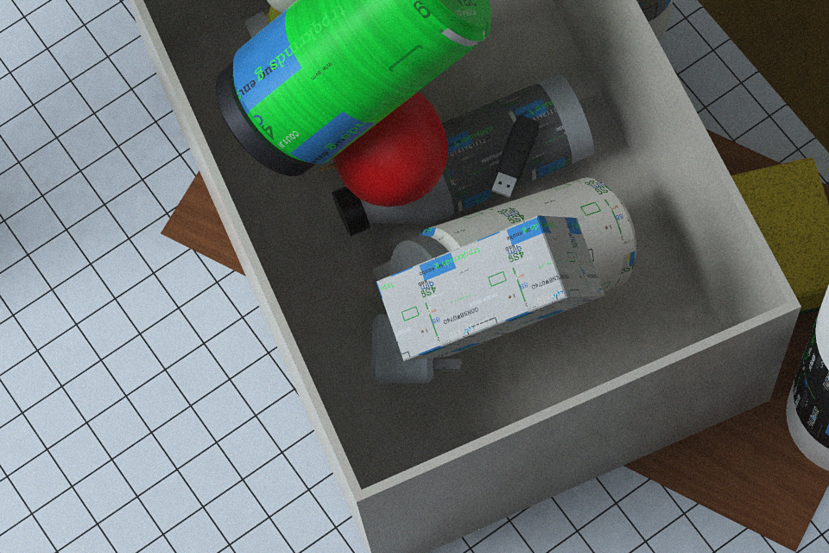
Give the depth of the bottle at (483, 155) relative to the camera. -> 1.35 m.
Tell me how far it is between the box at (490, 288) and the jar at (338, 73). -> 0.15 m.
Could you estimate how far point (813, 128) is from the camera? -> 2.10 m.
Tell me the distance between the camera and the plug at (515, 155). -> 1.34 m.
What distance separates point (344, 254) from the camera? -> 1.39 m.
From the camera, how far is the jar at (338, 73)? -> 1.21 m.
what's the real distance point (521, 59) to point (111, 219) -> 0.28 m.
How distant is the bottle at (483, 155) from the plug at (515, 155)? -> 0.02 m.
